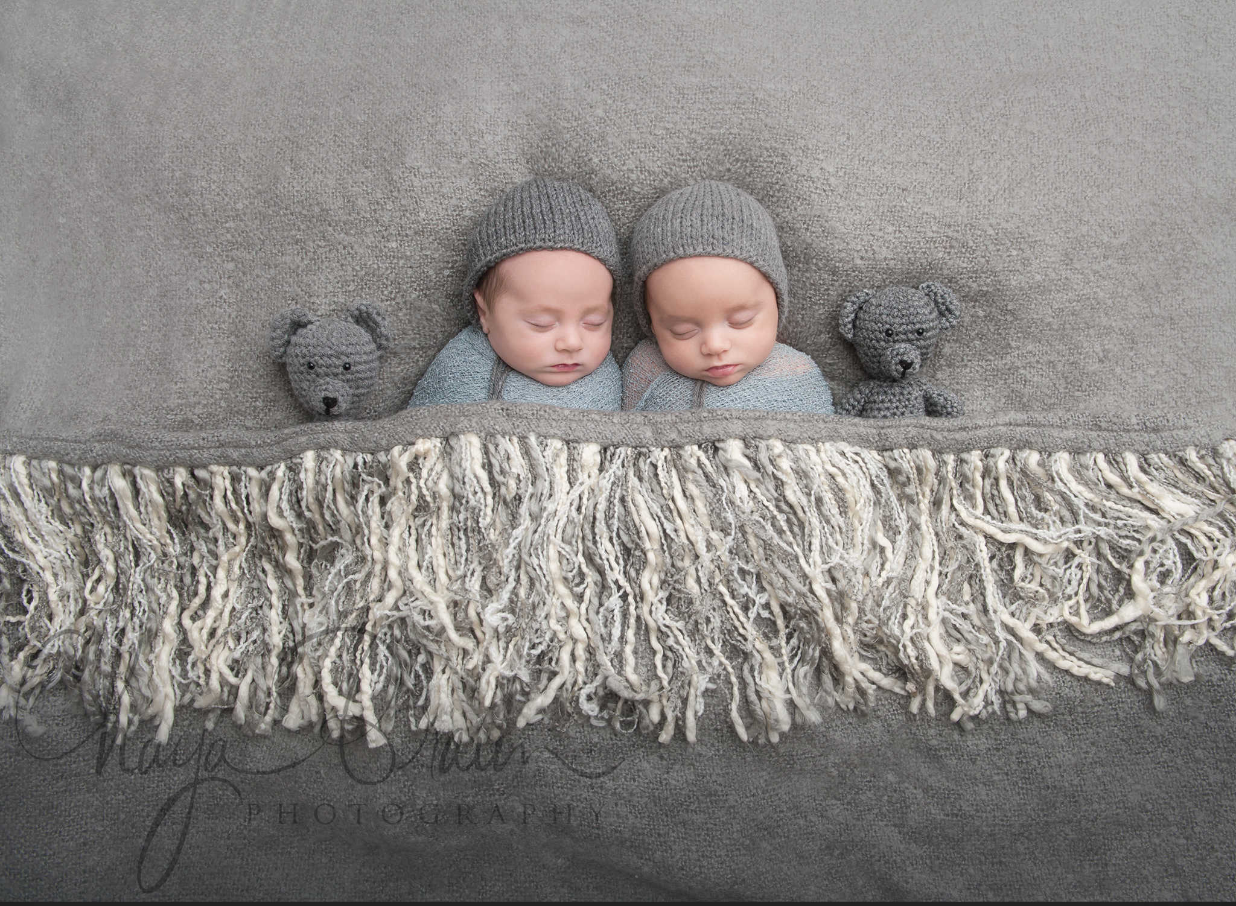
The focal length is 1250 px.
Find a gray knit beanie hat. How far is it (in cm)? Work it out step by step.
Pixel: (541, 229)
Edges: (468, 245), (607, 214)
Size in pixels = √((607 − 468)² + (245 − 214)²) = 142 px
Physical size ≈ 9.6 cm
Distance from the camera = focal length × physical size ÷ size in pixels = 1250 × 9.6 ÷ 142 = 84.5 cm
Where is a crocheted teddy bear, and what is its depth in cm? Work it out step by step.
Pixel: (897, 350)
Edges: (892, 417), (903, 287)
Size in pixels = √((903 − 892)² + (417 − 287)²) = 130 px
Physical size ≈ 8.9 cm
Distance from the camera = focal length × physical size ÷ size in pixels = 1250 × 8.9 ÷ 130 = 85.6 cm
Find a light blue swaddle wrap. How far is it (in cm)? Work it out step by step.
Pixel: (502, 382)
Edges: (425, 372), (621, 389)
Size in pixels = √((621 − 425)² + (389 − 372)²) = 197 px
Physical size ≈ 13.6 cm
Distance from the camera = focal length × physical size ÷ size in pixels = 1250 × 13.6 ÷ 197 = 86.3 cm
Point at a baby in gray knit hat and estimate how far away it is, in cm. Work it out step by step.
Pixel: (714, 309)
Edges: (685, 188), (739, 408)
Size in pixels = √((739 − 685)² + (408 − 188)²) = 227 px
Physical size ≈ 15.2 cm
Distance from the camera = focal length × physical size ÷ size in pixels = 1250 × 15.2 ÷ 227 = 83.7 cm
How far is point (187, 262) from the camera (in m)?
0.859
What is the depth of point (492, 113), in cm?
88.0
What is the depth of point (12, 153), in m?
0.877
